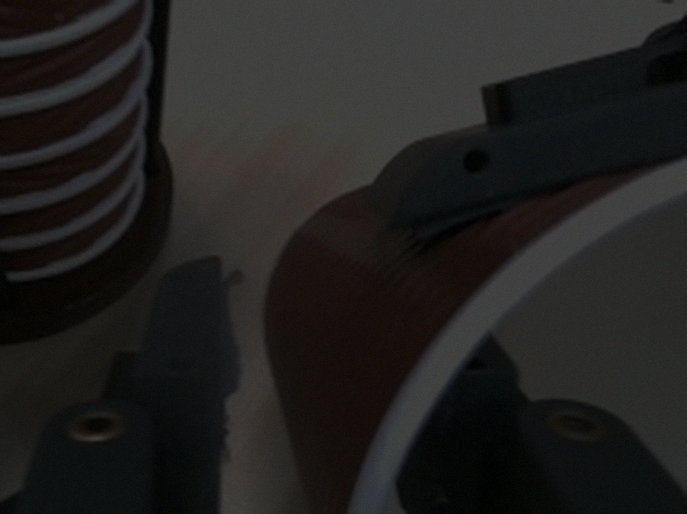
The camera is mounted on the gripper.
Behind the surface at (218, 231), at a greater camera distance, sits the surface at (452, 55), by 9 cm.
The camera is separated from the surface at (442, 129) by 28 cm.
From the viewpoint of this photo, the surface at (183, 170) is 23 cm away.
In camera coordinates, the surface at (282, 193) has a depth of 24 cm.
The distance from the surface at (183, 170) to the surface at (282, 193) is 4 cm.
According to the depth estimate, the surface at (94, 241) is 18 cm from the camera.
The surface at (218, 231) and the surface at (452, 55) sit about 15 cm from each other.
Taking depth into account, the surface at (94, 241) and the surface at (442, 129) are 15 cm apart.
